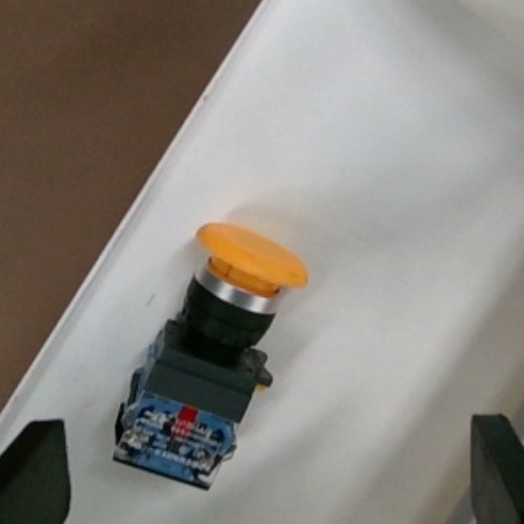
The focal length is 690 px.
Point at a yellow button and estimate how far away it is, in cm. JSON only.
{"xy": [250, 261], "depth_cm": 21.1}
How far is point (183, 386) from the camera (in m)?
0.213
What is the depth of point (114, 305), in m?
0.233
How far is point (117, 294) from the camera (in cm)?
23.3
